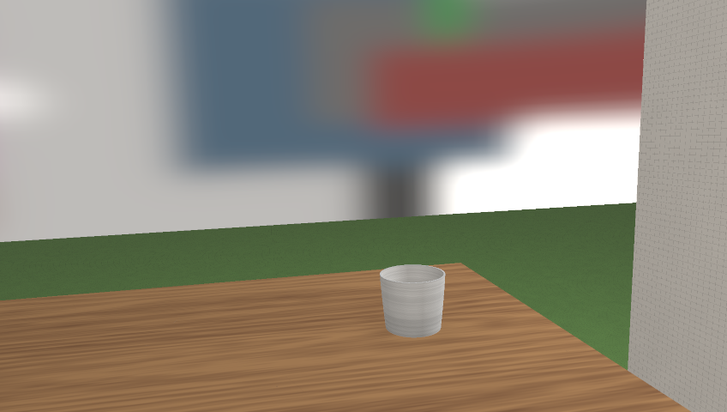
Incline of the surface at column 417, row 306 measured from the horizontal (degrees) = 85°
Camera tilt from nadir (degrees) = 82°
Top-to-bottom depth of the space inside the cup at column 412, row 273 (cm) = 5.8 cm
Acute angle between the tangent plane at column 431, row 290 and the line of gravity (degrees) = 4°
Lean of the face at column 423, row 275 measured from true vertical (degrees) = 4°
